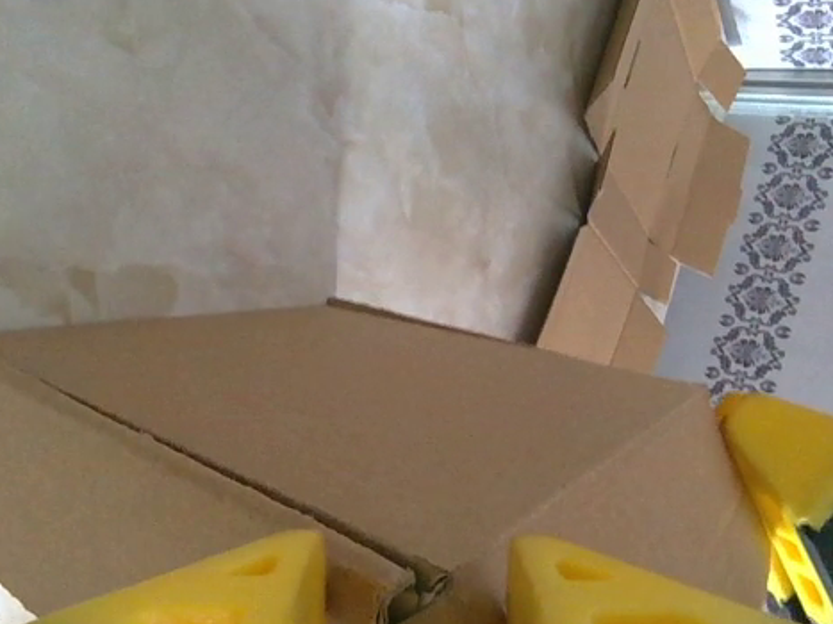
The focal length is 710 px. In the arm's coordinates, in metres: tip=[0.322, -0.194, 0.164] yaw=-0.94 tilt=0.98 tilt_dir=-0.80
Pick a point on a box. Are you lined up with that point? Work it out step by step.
Box: at (95, 457)
Where the gripper would land, going straight down: (384, 551)
Offset right in the picture: about -0.004 m
Offset up in the picture: about -0.006 m (as if seen from straight overhead; perspective puts the point's pixel above the landing spot)
Picture right, in the arm's axes = (cos(yaw), sin(yaw)) = (cos(-0.94), sin(-0.94)) = (0.590, -0.808)
Picture up, in the arm's axes = (-sin(yaw), cos(yaw)) = (0.808, 0.590)
Move = offset right * picture right + offset up * picture up = -0.004 * (0.590, -0.808) + (-0.006) * (0.808, 0.590) = (-0.007, 0.000) m
Target = tip + move = (0.322, -0.194) + (-0.007, 0.000) = (0.315, -0.194) m
Distance to move = sqrt((-0.007)^2 + 0.000^2) = 0.007 m
Lined up (within 0.02 m)? 0.007 < 0.02, so yes
